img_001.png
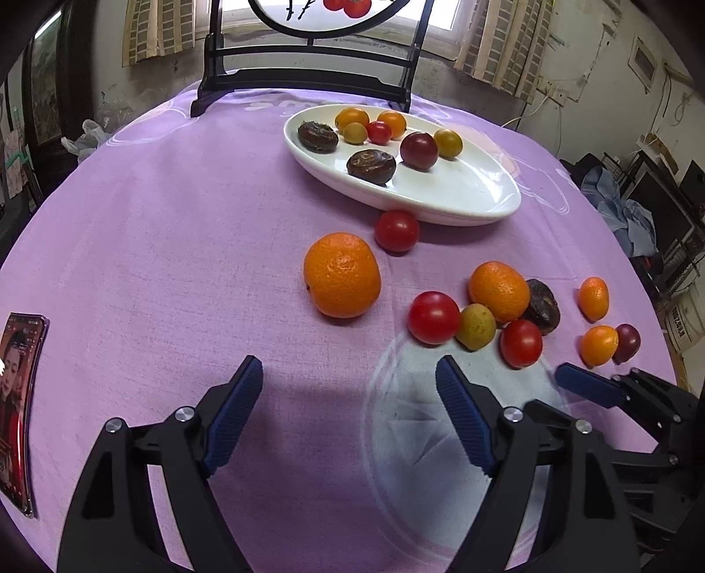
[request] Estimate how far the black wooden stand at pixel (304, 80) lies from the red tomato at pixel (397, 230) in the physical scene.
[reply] Around 38.1 centimeters
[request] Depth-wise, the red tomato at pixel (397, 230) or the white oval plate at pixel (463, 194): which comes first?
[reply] The red tomato
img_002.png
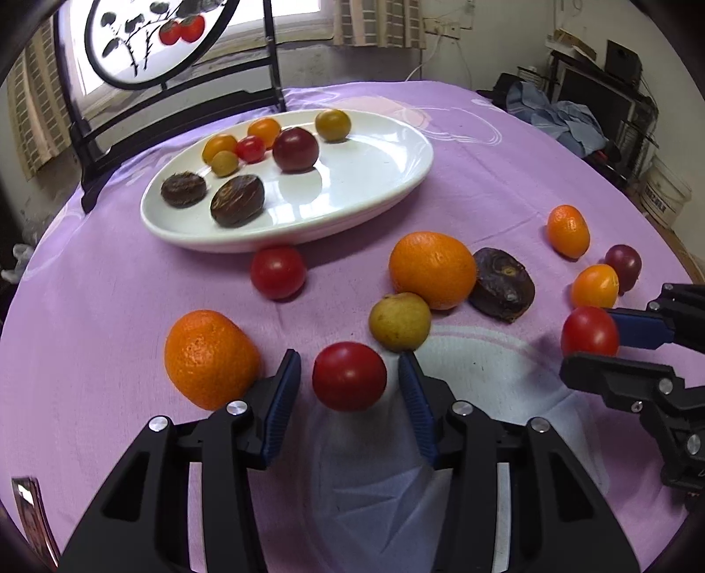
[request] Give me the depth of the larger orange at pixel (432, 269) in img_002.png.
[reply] Around 11.9 centimeters
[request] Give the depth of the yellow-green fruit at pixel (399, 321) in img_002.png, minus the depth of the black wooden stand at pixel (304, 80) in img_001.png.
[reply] -24.1 centimeters
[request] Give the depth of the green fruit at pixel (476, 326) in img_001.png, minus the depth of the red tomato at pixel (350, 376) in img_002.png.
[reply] 4.3 centimeters
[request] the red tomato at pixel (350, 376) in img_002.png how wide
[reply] Around 3.0 centimeters
